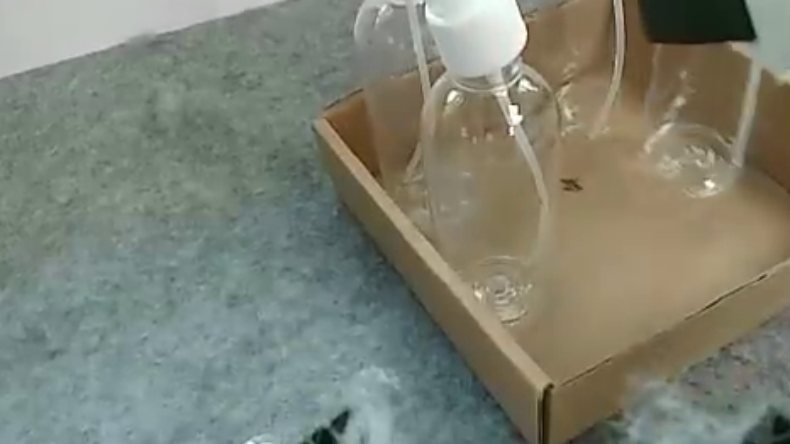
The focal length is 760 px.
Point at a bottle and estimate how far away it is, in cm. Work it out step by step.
Pixel: (492, 117)
Opposite edges: (423, 115), (557, 106)
Apparent span = √((557 - 423)² + (115 - 106)²) = 134 px
Actual span ≈ 3.8 cm
Distance = focal length × actual span / apparent span = 760 × 3.8 / 134 = 21.6 cm
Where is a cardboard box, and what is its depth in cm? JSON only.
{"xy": [665, 275], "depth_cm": 28.1}
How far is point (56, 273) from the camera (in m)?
0.33
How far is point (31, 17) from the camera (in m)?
0.40
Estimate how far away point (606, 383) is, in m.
0.23
